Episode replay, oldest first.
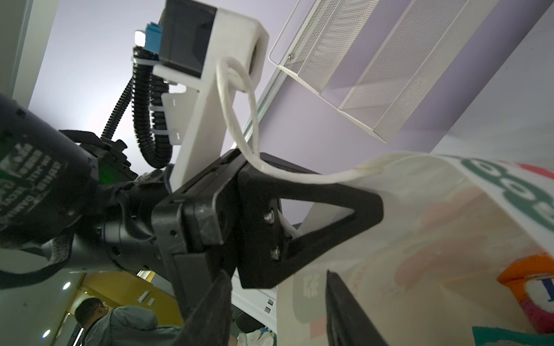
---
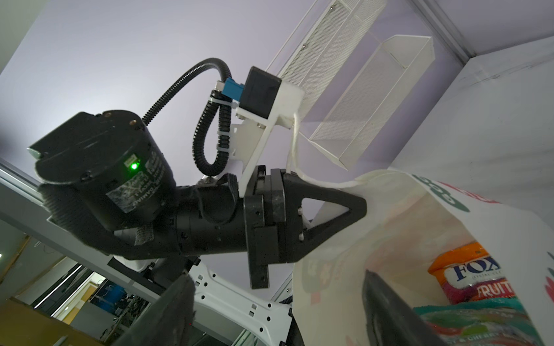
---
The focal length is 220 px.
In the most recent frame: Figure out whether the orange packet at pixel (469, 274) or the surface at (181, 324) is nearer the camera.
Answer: The surface at (181, 324) is closer to the camera.
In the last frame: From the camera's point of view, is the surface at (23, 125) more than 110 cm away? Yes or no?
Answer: No.
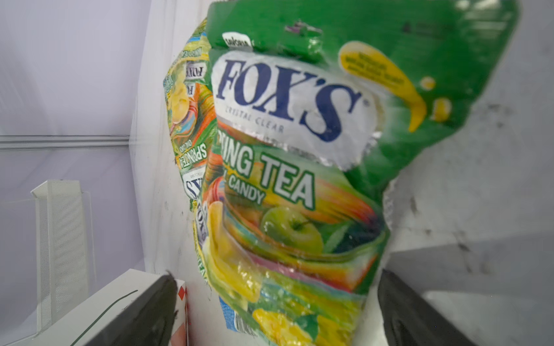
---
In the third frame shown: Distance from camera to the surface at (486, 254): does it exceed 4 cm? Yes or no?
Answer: Yes.
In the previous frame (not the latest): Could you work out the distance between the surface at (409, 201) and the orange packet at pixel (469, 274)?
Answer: 19.1 cm
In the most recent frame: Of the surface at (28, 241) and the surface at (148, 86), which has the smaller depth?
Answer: Looks like the surface at (148, 86).
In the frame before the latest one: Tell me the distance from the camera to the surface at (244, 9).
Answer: It's roughly 54.2 cm from the lens.
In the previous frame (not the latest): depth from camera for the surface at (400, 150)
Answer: Around 67.0 cm.
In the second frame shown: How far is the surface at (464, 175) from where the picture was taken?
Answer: Maybe 45.1 cm.
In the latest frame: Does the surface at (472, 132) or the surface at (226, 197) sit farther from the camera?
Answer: That's the surface at (226, 197).
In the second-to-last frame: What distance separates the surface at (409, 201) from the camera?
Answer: It's 20.4 cm away.
